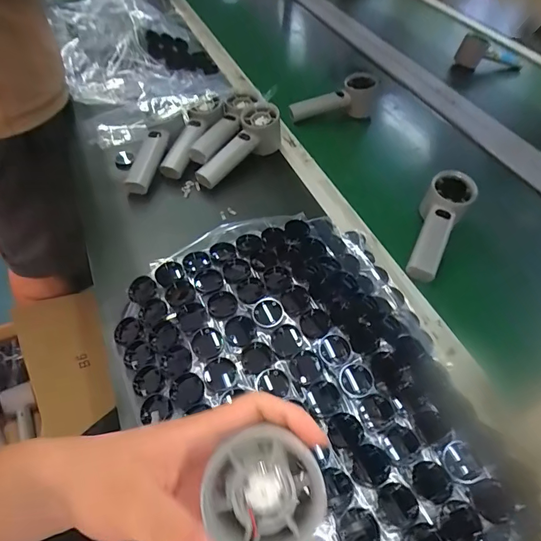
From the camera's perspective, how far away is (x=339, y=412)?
0.348 meters

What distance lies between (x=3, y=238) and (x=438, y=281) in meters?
1.091

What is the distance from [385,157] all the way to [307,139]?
7.75 inches

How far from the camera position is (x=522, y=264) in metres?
1.133

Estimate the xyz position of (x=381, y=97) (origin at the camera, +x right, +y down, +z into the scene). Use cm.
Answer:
(20.0, -31.2, 73.5)

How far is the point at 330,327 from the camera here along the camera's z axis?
39.1cm

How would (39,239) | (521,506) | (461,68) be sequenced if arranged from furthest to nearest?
(461,68), (39,239), (521,506)

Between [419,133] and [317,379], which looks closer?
[317,379]

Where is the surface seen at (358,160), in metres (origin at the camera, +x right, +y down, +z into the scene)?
(0.181, -0.227, 0.837)

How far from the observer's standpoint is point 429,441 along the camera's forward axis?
1.109 ft

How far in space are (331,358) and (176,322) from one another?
15.4 centimetres

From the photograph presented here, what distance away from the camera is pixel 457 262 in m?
1.177

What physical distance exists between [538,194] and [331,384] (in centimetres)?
96.6

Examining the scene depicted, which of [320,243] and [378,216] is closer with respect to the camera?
[320,243]

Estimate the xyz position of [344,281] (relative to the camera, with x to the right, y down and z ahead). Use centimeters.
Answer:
(8.0, 1.2, 44.1)

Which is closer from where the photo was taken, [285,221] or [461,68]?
[285,221]

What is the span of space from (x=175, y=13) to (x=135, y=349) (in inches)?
38.36

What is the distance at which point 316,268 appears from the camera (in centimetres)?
44.4

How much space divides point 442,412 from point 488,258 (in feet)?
3.103

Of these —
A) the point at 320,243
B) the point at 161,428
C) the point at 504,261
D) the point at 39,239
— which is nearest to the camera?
the point at 161,428

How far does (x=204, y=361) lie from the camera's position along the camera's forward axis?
0.366 m

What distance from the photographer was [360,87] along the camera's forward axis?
2.386 feet

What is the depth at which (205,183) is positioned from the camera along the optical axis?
57.7 cm
